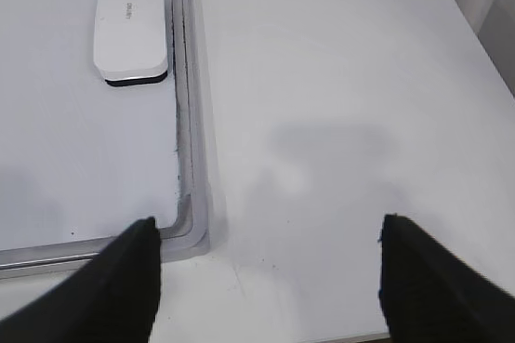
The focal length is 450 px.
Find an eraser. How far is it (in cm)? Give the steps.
Location: (131, 31)
Edge pixels: (94, 32), (168, 32)
Size in pixels = 168 - 94 = 74 px
Real size ≈ 6.4 cm
Depth = focal length · real size / size in pixels = 450 · 6.4 / 74 = 38.9 cm
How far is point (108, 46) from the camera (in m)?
0.393
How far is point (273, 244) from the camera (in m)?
0.334
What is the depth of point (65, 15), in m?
0.464
